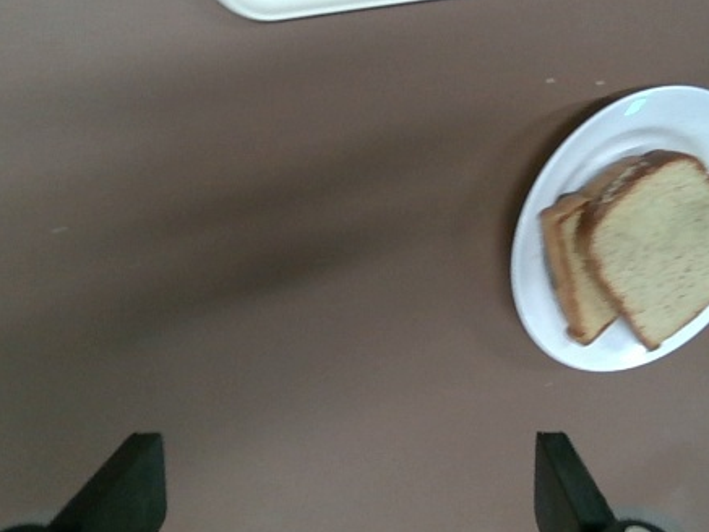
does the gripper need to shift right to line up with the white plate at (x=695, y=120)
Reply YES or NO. YES
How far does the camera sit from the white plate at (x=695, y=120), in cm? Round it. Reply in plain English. 45cm or so.
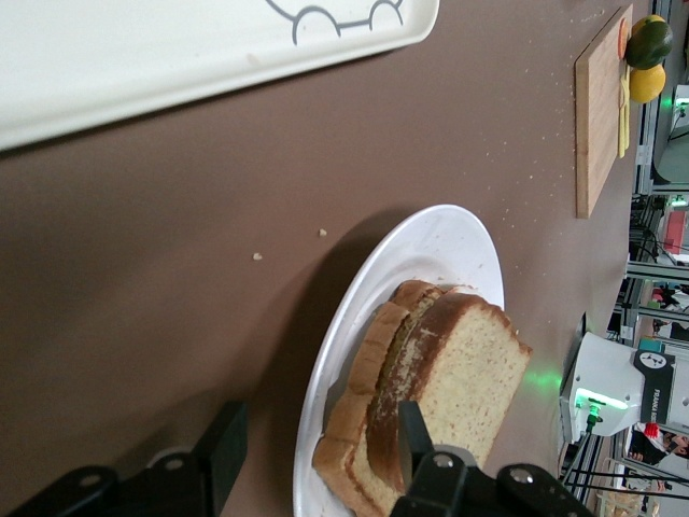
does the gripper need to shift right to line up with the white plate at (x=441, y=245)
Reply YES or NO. YES
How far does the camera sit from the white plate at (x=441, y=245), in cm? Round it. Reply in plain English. 25cm or so.
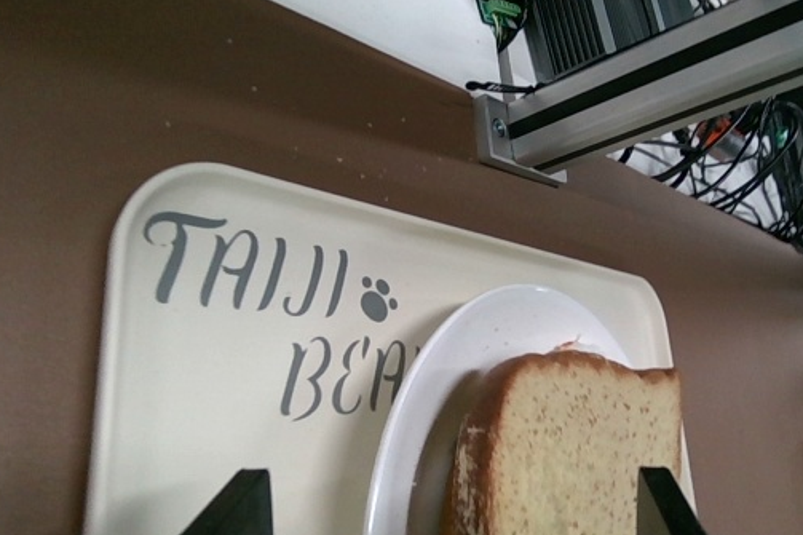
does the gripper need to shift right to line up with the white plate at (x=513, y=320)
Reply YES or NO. YES
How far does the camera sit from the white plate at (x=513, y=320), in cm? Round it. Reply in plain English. 30cm or so.
